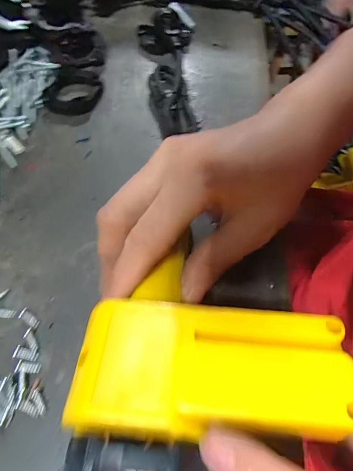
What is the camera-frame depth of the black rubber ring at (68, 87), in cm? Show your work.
Edges: (44, 92), (103, 92)
Real span across the view ~ 5.5 cm
Span in pixels = 103 - 44 = 59 px
Focal length ~ 310 px
Distance from the camera = focal length * real span / span in pixels = 310 * 5.5 / 59 = 28.9 cm
